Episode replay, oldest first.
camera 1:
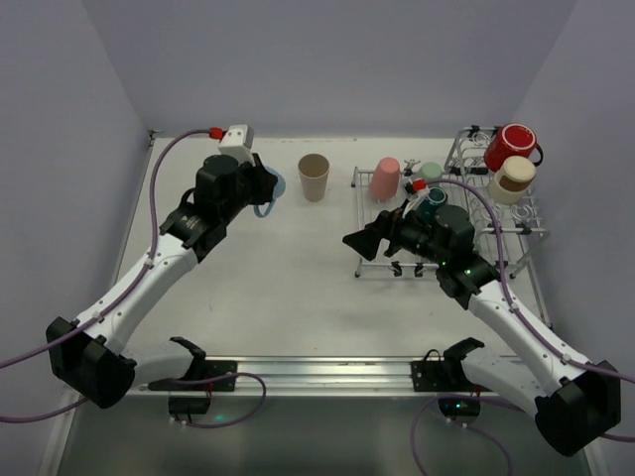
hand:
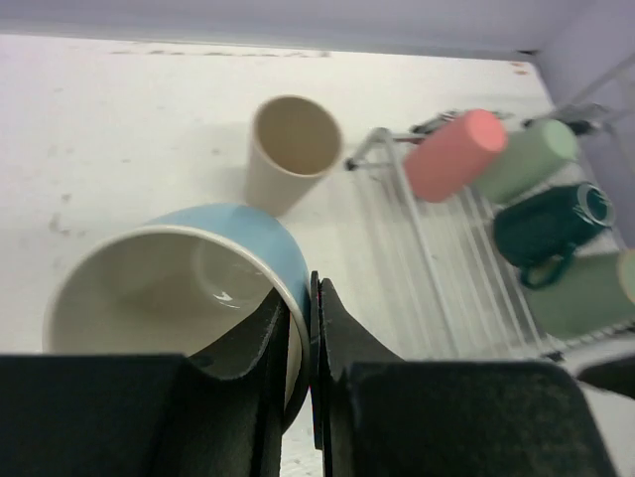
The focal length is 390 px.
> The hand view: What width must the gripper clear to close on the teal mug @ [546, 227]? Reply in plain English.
The true width of the teal mug @ [546, 227] is 0.081 metres.
